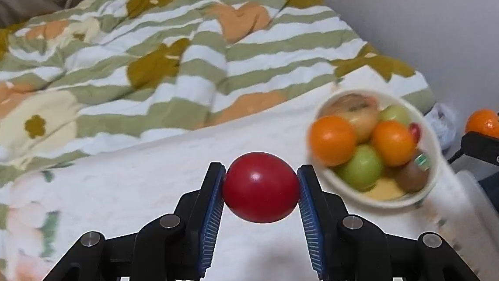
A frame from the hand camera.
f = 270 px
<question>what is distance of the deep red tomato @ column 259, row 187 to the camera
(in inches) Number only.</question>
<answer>3.9</answer>
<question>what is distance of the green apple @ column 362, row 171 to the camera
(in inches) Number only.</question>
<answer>11.5</answer>
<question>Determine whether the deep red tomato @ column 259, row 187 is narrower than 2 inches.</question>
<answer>yes</answer>
